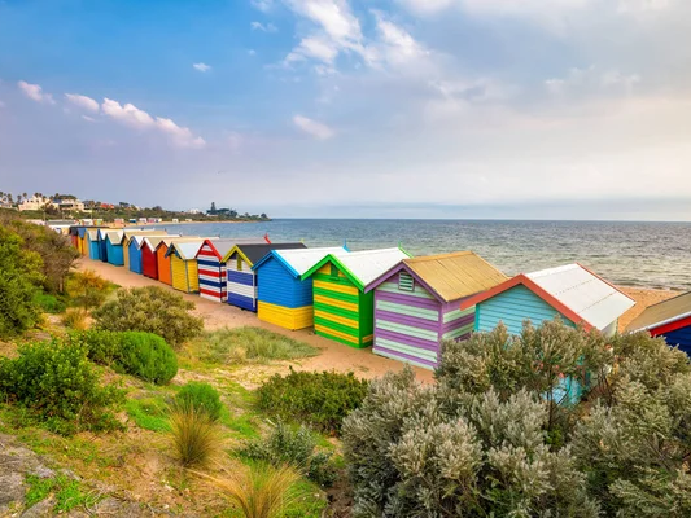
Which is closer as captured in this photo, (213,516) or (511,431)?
(511,431)

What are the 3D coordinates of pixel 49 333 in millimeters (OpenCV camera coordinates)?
(-7534, 1914, 9725)

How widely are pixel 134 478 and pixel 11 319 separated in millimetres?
6598

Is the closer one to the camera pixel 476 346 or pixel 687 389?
pixel 687 389

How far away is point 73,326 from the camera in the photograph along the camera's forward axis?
39.6ft

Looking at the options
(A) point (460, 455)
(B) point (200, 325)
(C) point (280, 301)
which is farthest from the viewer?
(C) point (280, 301)

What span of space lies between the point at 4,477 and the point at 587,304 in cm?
1129

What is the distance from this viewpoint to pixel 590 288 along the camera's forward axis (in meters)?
10.7

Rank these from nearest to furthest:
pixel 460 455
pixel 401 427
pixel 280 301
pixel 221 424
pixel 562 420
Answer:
pixel 460 455, pixel 401 427, pixel 562 420, pixel 221 424, pixel 280 301

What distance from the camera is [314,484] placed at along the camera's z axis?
504 cm

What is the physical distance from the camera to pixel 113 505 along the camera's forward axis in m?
3.58

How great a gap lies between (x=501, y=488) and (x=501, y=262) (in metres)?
44.8

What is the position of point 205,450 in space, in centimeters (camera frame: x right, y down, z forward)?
(-179, 246, 482)

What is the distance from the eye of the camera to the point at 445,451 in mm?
3000

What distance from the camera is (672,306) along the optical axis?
896 centimetres

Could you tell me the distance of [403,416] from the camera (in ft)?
12.6

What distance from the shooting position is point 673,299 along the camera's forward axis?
991cm

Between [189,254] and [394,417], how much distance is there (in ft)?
79.9

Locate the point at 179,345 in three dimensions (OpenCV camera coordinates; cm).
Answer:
(-551, 289, 1253)

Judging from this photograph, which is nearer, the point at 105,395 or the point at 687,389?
the point at 687,389

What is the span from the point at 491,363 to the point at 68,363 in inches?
216

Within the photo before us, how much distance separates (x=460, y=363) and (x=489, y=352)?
0.46 m

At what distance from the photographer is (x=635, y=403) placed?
3310 mm
